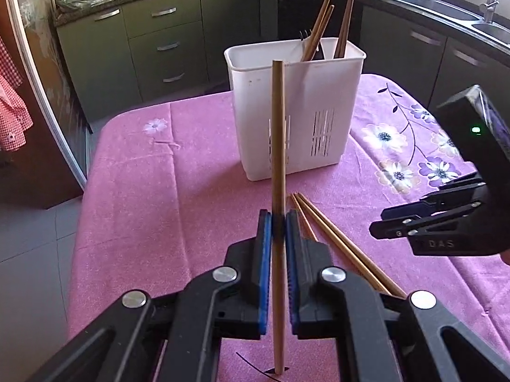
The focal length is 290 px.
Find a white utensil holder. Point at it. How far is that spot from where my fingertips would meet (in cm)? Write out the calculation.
Where the fingertips would meet: pixel (275, 223), depth ≈ 13.1 cm
White utensil holder: pixel (321, 87), depth ≈ 29.1 cm
Forward = object depth - fingertip depth = 29.1 - 13.1 = 16.0 cm
Right of the fingertips ≈ 4.7 cm
Down from the fingertips ≈ -9.8 cm
Distance = √(forward² + right² + down²) = √(16.0² + 4.7² + (-9.8)²) = 19.3 cm
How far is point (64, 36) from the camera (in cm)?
116.8
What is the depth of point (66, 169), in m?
1.054
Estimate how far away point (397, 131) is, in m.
0.439
